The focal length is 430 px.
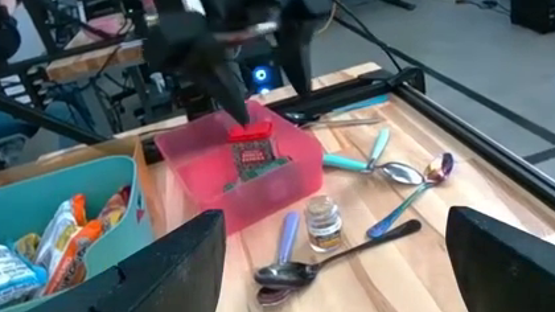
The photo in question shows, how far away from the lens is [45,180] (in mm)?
560

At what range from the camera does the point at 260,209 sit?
0.571 meters

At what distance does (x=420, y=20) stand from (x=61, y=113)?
3.342 meters

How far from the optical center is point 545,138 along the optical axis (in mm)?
2030

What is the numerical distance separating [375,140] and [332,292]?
0.307 m

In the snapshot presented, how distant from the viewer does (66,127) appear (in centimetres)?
73.8

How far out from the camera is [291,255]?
0.505 metres

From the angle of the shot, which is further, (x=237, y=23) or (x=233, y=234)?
(x=233, y=234)

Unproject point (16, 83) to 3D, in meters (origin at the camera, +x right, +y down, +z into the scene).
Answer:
(-1.005, -0.278, 1.724)

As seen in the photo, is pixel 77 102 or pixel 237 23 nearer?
pixel 237 23

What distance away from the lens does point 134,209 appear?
0.471m

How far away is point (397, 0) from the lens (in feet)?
15.458

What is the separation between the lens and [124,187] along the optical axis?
563 millimetres

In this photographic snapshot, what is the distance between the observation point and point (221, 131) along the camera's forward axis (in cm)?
76.6

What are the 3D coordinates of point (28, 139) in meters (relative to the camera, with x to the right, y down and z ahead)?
(-1.104, -0.073, 1.981)

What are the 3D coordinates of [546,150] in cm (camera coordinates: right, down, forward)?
(127.3, -2.9, 194.5)

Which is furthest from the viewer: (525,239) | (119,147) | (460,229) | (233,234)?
(119,147)

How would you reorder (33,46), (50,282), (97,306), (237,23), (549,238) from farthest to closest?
(33,46) → (50,282) → (549,238) → (237,23) → (97,306)

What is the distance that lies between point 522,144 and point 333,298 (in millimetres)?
1969

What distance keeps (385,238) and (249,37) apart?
0.887 feet

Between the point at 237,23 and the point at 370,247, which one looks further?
the point at 370,247

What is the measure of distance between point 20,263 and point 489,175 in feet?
1.851

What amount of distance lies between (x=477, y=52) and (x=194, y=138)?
2.958 meters
